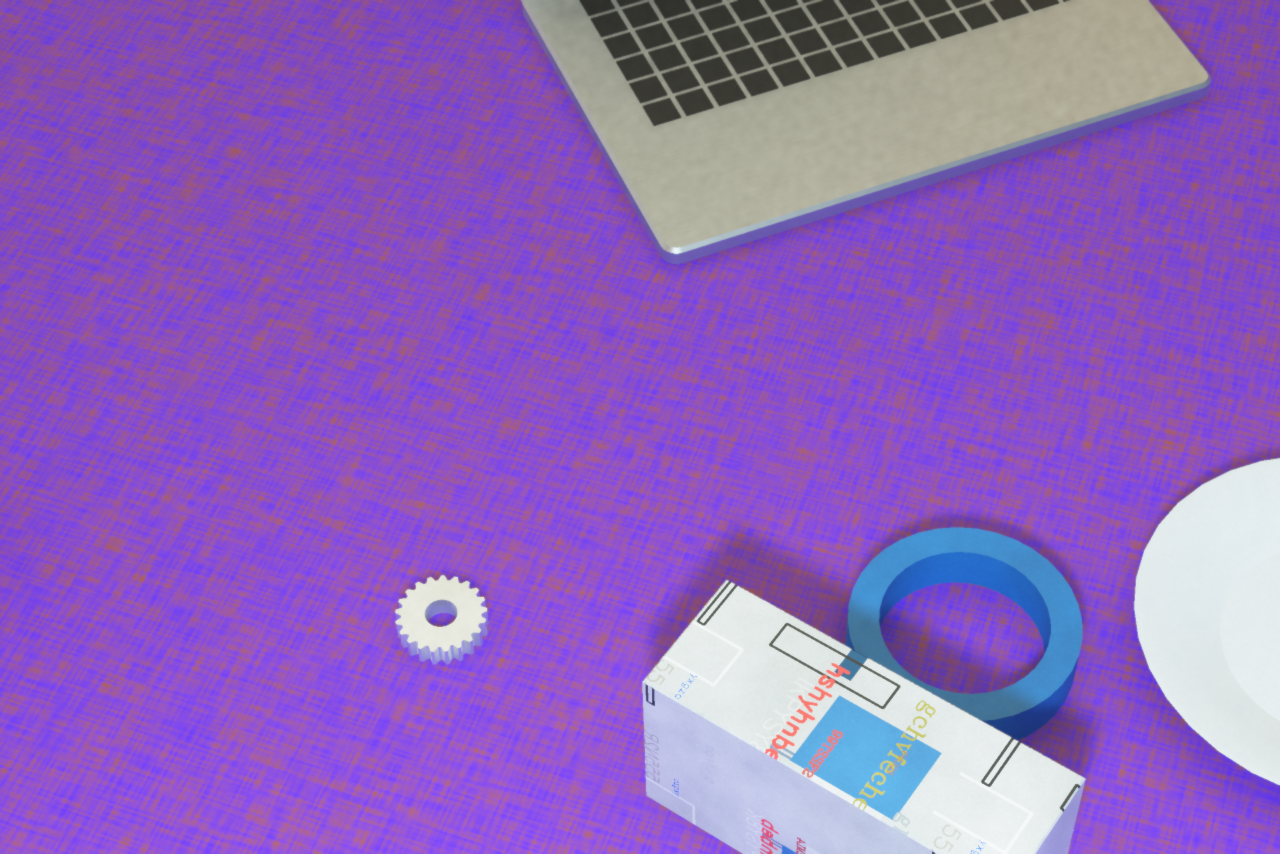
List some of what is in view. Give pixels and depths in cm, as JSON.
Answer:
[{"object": "gear", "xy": [446, 636], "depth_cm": 109.4}]

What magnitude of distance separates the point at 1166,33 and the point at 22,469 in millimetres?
653

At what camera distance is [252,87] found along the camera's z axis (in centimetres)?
133.8

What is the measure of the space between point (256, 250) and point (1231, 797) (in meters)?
0.562

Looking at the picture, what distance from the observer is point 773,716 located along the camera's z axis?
3.180ft

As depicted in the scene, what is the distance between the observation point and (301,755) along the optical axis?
1069 mm

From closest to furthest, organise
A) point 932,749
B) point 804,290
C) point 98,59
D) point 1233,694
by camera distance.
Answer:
point 932,749 → point 1233,694 → point 804,290 → point 98,59

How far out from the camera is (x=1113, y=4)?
1.348m

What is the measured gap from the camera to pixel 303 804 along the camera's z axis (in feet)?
3.457

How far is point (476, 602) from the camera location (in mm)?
1106

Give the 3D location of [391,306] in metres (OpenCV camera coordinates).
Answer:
(-0.126, -0.061, 1.234)

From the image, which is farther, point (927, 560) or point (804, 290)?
point (804, 290)

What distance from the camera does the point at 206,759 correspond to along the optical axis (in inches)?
42.08

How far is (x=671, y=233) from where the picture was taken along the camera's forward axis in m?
1.246

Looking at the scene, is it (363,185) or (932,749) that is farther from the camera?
(363,185)

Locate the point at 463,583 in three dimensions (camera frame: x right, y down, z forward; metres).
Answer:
(-0.081, 0.072, 1.112)

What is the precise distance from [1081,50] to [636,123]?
249mm

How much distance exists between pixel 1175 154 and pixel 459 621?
0.475m
